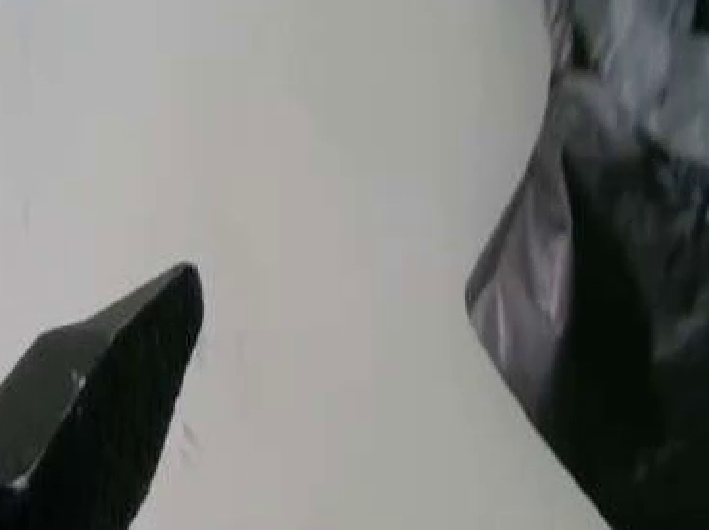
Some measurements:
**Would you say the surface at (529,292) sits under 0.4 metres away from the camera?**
Yep

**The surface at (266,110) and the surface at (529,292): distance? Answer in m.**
Approx. 0.134 metres

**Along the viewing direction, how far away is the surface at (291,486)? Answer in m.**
Approx. 0.419 metres

